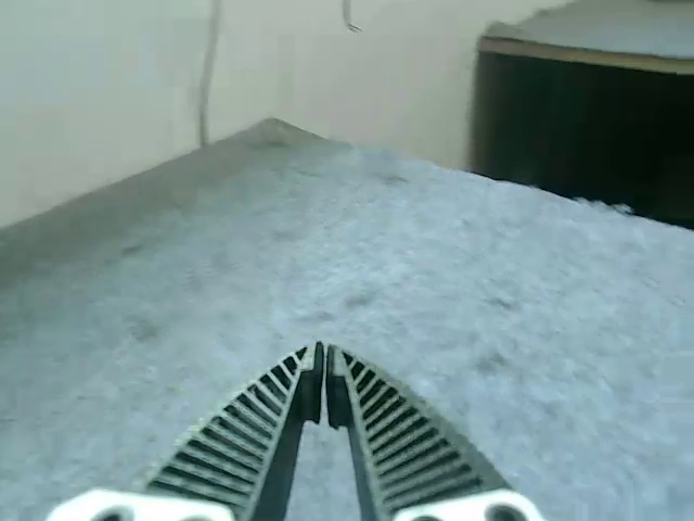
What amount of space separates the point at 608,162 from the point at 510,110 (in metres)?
0.235

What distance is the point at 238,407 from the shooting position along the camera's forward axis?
98 mm

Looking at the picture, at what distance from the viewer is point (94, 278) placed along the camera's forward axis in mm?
354

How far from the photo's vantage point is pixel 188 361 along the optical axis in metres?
0.280

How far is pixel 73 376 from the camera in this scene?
278 mm

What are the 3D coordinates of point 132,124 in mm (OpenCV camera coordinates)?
(-221, -134, 480)

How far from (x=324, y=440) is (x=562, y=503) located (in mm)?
106

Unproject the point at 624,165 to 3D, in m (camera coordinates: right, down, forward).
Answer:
(0.559, -0.202, 1.036)

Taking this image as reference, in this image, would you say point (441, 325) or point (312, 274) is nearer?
point (441, 325)

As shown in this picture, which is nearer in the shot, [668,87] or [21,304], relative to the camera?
[21,304]

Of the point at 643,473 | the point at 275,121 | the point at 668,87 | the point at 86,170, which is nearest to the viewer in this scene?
the point at 643,473

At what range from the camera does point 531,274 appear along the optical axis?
324mm

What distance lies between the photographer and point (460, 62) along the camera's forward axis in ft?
2.970

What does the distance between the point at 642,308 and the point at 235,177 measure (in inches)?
14.22

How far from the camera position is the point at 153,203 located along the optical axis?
445 millimetres

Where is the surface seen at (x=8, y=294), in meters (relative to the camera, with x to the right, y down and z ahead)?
(-0.247, 0.023, 0.344)

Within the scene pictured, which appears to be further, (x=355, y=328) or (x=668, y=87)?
(x=668, y=87)

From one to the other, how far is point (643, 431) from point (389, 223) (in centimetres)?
22.4

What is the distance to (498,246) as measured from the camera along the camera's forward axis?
35.2 cm

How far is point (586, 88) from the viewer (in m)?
0.967

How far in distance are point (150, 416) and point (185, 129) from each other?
360mm

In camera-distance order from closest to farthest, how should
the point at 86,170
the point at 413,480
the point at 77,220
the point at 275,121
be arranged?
the point at 413,480, the point at 77,220, the point at 86,170, the point at 275,121

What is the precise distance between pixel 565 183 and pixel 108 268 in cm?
99.9
